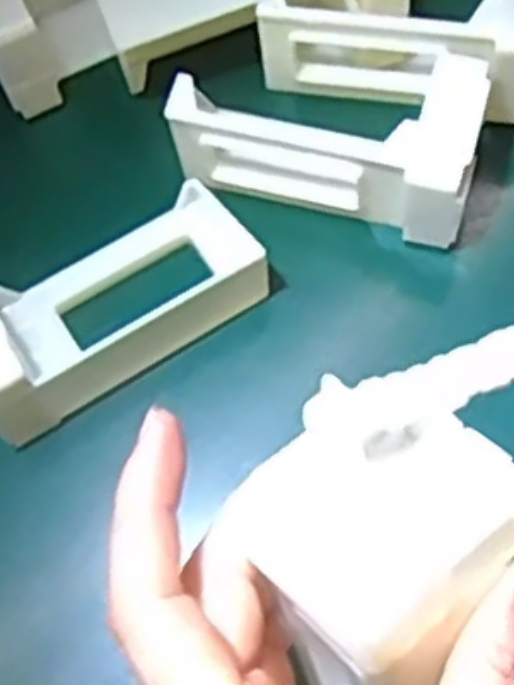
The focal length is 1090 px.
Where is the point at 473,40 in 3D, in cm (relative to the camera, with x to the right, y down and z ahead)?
(7.7, -10.8, 38.6)

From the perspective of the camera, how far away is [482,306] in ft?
1.33

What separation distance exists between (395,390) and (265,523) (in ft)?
0.14

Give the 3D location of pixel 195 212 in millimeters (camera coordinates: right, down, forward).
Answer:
(-23, -48, 410)

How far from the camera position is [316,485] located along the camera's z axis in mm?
259

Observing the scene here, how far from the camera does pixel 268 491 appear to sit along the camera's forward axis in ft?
0.86

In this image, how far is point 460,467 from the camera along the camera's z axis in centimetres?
24.5

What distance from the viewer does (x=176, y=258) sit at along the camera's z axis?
41.1cm

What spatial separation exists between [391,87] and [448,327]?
0.317 feet

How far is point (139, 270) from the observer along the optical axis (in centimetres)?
40.9

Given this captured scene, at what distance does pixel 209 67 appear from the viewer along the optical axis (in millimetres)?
441

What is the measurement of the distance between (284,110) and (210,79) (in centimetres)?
3.3

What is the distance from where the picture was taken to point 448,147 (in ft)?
1.20

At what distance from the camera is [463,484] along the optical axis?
24.3 centimetres

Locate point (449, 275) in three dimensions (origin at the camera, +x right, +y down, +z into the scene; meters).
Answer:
(0.073, -0.025, 0.405)
